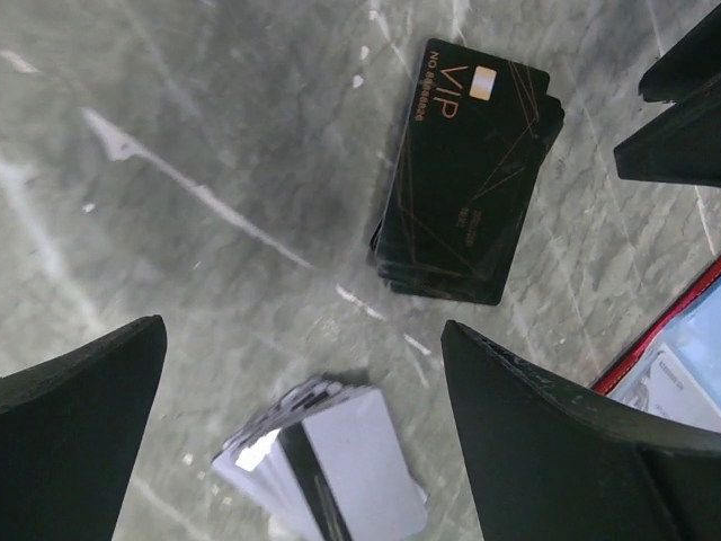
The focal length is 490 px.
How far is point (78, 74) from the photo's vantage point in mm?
159

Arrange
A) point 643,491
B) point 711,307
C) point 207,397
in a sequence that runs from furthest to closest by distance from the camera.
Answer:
point 711,307, point 207,397, point 643,491

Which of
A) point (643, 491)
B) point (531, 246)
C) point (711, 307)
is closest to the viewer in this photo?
point (643, 491)

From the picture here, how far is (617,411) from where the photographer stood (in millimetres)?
86

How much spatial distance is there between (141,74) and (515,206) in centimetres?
15.4

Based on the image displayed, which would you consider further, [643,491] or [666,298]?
[666,298]

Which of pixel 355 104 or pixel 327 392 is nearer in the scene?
pixel 355 104

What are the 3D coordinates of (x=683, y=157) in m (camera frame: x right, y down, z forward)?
(0.103, -0.036, 0.163)

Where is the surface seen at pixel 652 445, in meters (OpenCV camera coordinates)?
(0.036, 0.022, 0.063)

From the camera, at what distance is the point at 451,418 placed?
0.241m

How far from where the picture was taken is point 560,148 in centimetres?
21.8

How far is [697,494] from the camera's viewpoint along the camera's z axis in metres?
0.053

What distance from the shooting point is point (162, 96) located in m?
0.168

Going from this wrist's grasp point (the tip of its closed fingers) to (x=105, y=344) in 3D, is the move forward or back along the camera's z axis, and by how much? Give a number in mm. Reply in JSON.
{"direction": "back", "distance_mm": 38}

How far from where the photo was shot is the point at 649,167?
0.171 meters

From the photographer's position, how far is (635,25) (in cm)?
21.2

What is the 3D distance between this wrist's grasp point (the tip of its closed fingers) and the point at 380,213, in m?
0.073

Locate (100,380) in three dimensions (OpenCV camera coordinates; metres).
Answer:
(-0.057, 0.024, 0.103)

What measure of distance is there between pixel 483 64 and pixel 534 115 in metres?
0.030

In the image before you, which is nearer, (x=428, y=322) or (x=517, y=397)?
(x=517, y=397)

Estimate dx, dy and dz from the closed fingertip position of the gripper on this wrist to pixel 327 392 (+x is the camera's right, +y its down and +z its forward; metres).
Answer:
(0.003, 0.035, 0.063)

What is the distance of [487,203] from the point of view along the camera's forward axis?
204mm

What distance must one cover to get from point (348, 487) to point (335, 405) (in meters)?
0.044

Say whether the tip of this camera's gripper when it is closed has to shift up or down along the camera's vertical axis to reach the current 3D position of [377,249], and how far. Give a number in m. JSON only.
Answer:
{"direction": "up", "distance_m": 0.027}

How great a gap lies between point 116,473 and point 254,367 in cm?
9.5

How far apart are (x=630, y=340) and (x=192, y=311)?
0.217 metres

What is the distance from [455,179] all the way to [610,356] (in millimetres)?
135
